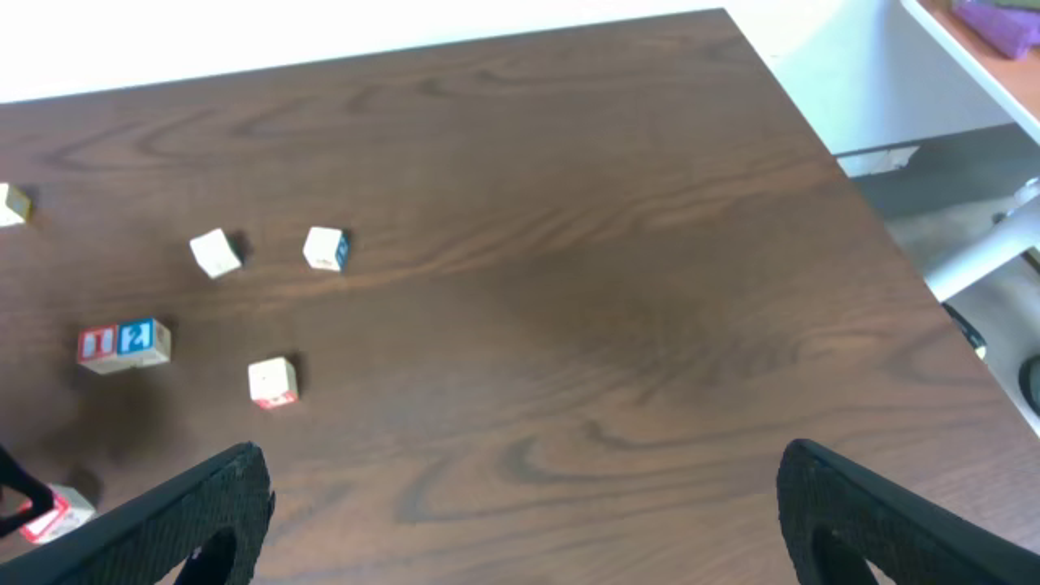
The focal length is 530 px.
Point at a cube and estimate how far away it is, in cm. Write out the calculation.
Location: (218, 259)
Opposite edges: (205, 234), (224, 272)
Apparent size = sqrt((224 - 205)^2 + (272 - 234)^2) = 42 px
Real size: about 4.0 cm
Depth = focal length * real size / apparent size = 530 * 4.0 / 42 = 50.5 cm
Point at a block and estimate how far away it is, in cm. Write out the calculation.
Location: (272, 374)
Opposite edges: (268, 359), (276, 407)
Apparent size = sqrt((276 - 268)^2 + (407 - 359)^2) = 49 px
Real size: about 4.2 cm
Depth = focal length * real size / apparent size = 530 * 4.2 / 49 = 45.4 cm
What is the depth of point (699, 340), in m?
0.512
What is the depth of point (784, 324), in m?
0.525
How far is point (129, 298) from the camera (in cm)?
50.5
